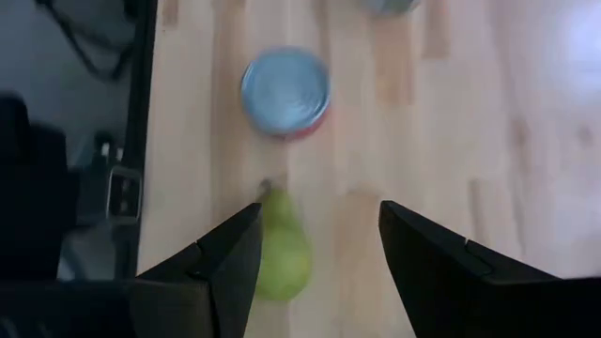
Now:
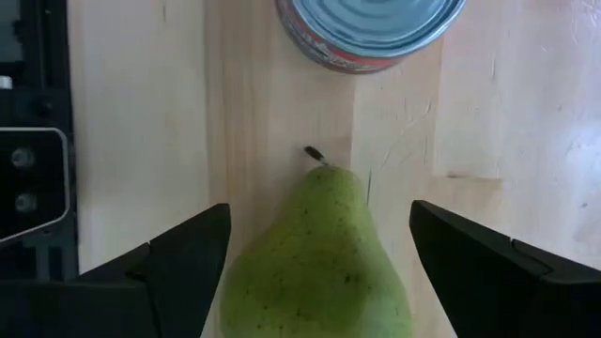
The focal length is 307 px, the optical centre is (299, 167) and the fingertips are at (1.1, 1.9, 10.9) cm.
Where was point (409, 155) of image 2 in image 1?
[323, 181]
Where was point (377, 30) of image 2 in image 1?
[294, 119]
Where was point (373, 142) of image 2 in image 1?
[301, 175]
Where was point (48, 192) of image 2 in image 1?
[132, 200]
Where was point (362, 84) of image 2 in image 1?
[294, 147]
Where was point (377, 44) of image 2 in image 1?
[295, 124]
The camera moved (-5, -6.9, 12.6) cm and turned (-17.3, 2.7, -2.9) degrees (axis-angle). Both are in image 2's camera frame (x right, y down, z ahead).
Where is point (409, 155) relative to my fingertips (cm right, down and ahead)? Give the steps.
Match in image 1: (323, 181)
Lens distortion: small
With the camera's turn undone = (323, 181) rotated by (17.3, -2.7, 2.9) degrees = (311, 88)
Shift in x = 311 - 409 = -98 px
Pixels from centre = 311 - 299 = 12 px
Depth = (focal length * move right - pixels from centre * move ahead) / shift = (307 * (-5) - 12 * 12.6) / (-98) = (-1535 - 151.2) / (-98) = -1686.2 / (-98) = 17.2 cm
Right of the camera = (x - centre x) * depth / focal length = (409 - 299) * 17.2 / 307 = 6.2 cm
Down from the camera = (y - centre y) * depth / focal length = (155 - 167) * 17.2 / 307 = -0.7 cm
From the fingertips = (right, down, depth) - fingertips = (6.2, -0.7, 17.2) - (1.1, 1.9, 10.9) = (5.1, -2.6, 6.3) cm
Between the fingers? no
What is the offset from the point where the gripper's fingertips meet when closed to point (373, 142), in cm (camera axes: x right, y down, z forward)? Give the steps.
Match in image 1: (301, 175)
Lens distortion: small
With the camera's turn undone = (301, 175) rotated by (17.3, -2.7, 2.9) degrees = (288, 80)
Shift in x = 288 - 373 = -85 px
Pixels from centre = 288 - 299 = -11 px
Depth = (focal length * move right - pixels from centre * move ahead) / shift = (307 * (-5) - (-11) * 12.6) / (-85) = (-1535 - (-138.6)) / (-85) = -1396.4 / (-85) = 16.4 cm
Right of the camera = (x - centre x) * depth / focal length = (373 - 299) * 16.4 / 307 = 4.0 cm
Down from the camera = (y - centre y) * depth / focal length = (142 - 167) * 16.4 / 307 = -1.3 cm
From the fingertips = (right, down, depth) - fingertips = (4.0, -1.3, 16.4) - (1.1, 1.9, 10.9) = (2.9, -3.2, 5.5) cm
Between the fingers? no
